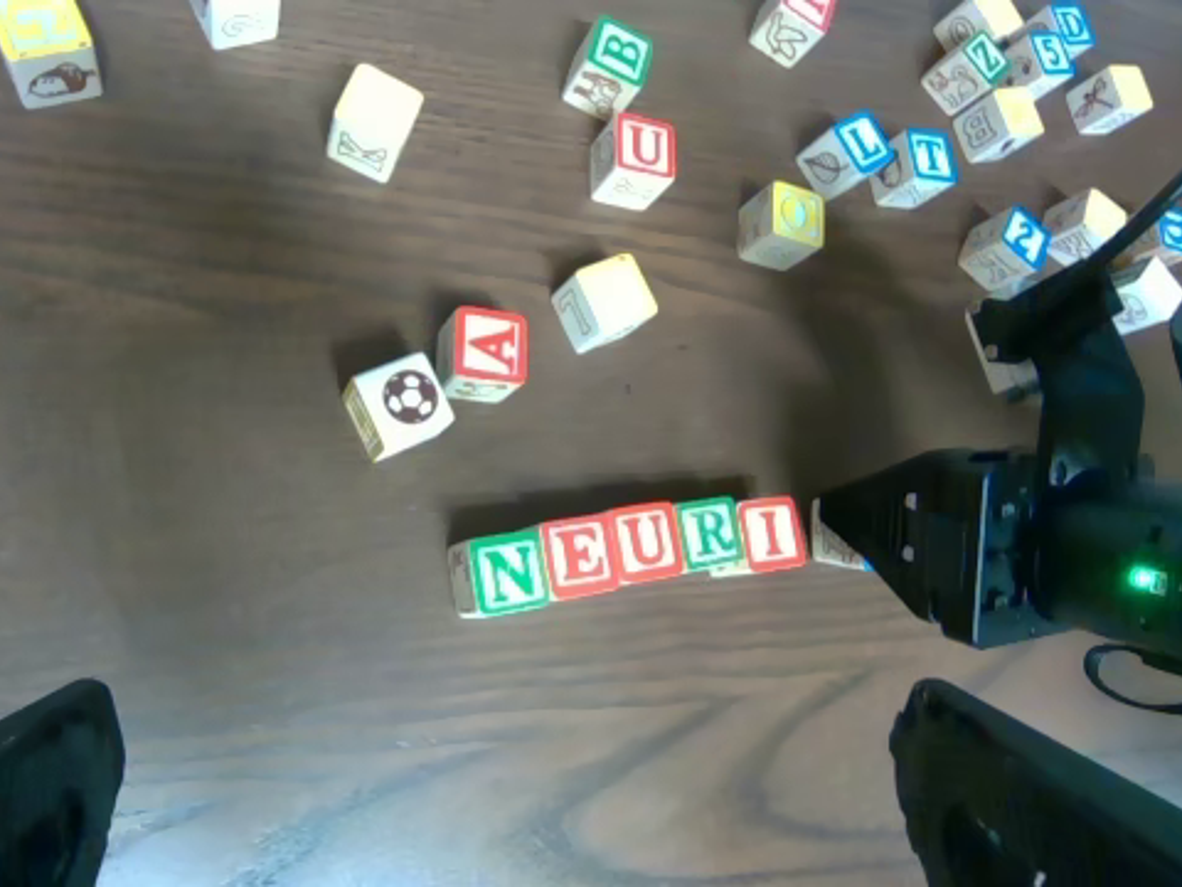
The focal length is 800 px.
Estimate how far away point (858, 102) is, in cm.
46.4
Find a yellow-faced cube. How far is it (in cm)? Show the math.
Position in the image: (781, 213)
Edge pixels: (781, 183), (781, 269)
Size in pixels = 269 - 183 = 86 px
Actual size ~ 4.3 cm
Depth = focal length * actual size / size in pixels = 800 * 4.3 / 86 = 40.0 cm
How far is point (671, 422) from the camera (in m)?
0.375
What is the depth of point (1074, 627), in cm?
27.5
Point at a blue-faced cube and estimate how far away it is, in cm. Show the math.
Position in the image: (919, 176)
Edge pixels: (914, 129), (914, 208)
Size in pixels = 208 - 129 = 79 px
Actual size ~ 4.3 cm
Depth = focal length * actual size / size in pixels = 800 * 4.3 / 79 = 43.5 cm
